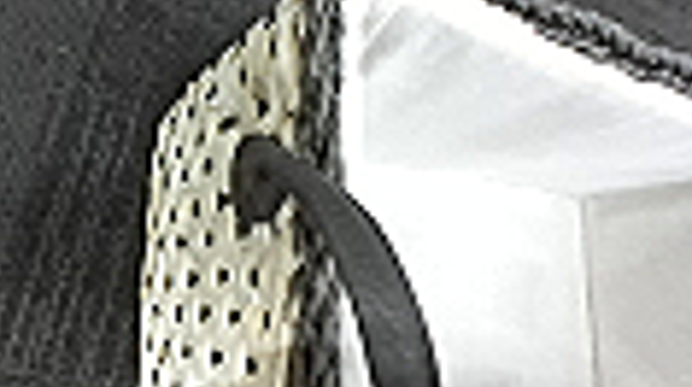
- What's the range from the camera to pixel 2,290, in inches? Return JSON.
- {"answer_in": 9.4}
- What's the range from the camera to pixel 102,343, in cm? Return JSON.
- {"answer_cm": 26.0}
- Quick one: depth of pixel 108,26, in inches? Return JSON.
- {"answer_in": 11.6}
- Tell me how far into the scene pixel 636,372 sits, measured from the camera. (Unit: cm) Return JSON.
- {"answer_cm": 42.5}
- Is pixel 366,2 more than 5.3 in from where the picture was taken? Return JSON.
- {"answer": true}
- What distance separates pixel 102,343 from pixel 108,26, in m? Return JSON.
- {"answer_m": 0.179}
